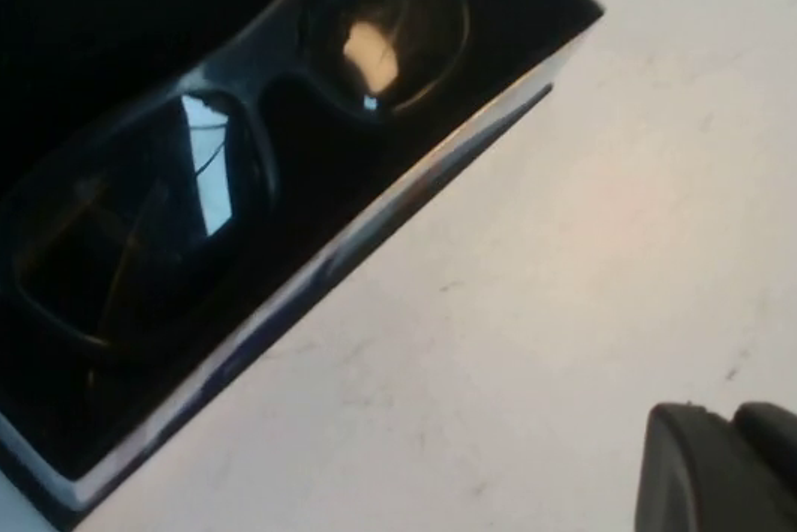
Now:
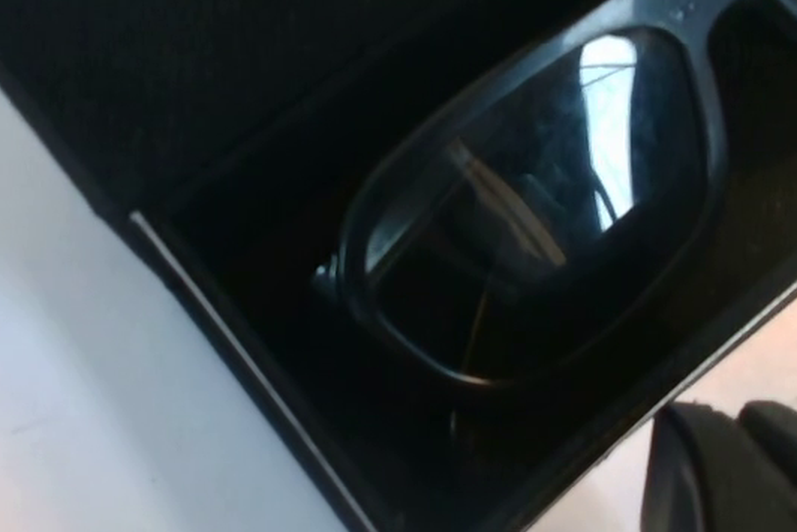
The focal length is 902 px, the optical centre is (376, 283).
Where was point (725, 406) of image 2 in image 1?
[291, 365]
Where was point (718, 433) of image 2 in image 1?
on the gripper
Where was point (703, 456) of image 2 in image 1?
on the gripper
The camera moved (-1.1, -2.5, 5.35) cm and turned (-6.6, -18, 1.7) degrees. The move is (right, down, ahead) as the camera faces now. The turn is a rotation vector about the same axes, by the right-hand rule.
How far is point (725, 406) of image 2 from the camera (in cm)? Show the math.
Same point in image 1: (291, 365)
Lens distortion: small
With the camera's turn undone = (291, 365) rotated by (6.6, 18, -1.7) degrees = (579, 259)
Parallax in y = 259 - 406 = -147 px
Pixels from centre = 259 - 283 = -24 px
Depth = (focal length * move down - pixels from centre * move ahead) / parallax = (902 * (-2.5) - (-24) * 5.35) / (-147) = (-2255 - (-128.4)) / (-147) = -2126.6 / (-147) = 14.5 cm
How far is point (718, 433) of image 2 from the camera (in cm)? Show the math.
Same point in image 1: it moves with the camera, so can't triangulate
Depth ≈ 10.1 cm
